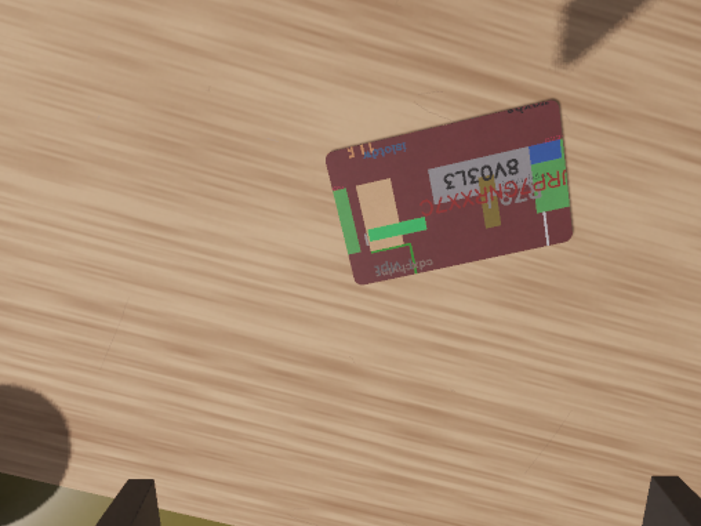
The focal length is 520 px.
Is the card at (453, 193) out past 0.1 meters from the camera?
[A] No
[B] Yes
Answer: [B] Yes
Point (640, 169) — depth?
[A] 0.192 meters
[B] 0.090 meters
[C] 0.877 meters
[D] 0.410 meters
Answer: [A] 0.192 meters
How far is the card at (453, 193) from point (645, 282)?
[A] 0.086 meters
[B] 0.189 meters
[C] 0.414 meters
Answer: [A] 0.086 meters
Pick the farther one: point (502, 37) or point (645, 282).
[A] point (645, 282)
[B] point (502, 37)
Answer: [A] point (645, 282)
